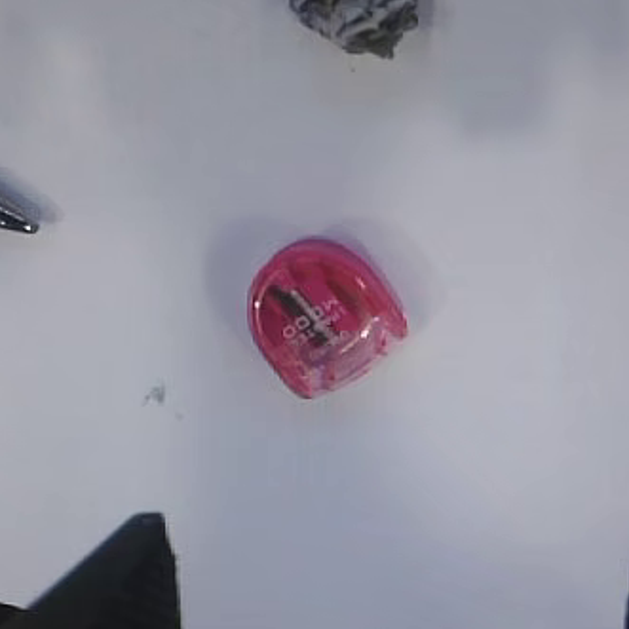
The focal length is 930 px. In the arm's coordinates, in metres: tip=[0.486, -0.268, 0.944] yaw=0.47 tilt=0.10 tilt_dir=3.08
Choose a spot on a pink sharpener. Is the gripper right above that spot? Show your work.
Pink sharpener: at (324, 318)
Spot straight below the gripper: (430, 235)
Error right in the image ≈ -0.028 m
Error up in the image ≈ -0.018 m
Image right, in the arm's axes = (cos(yaw), sin(yaw)) = (cos(0.47), sin(0.47)) = (0.892, 0.453)
Image up, in the arm's axes = (-sin(yaw), cos(yaw)) = (-0.453, 0.892)
Move = error right × image right + error up × image up = -0.028 × (0.892, 0.453) + (-0.018) × (-0.453, 0.892) = (-0.017, -0.029) m
Goal = tip + move = (0.486, -0.268) + (-0.017, -0.029) = (0.469, -0.297) m
Distance to move = √((-0.017)² + (-0.029)²) = 0.034 m
Lined up (within 0.02 m)? 0.034 ≥ 0.02, so no
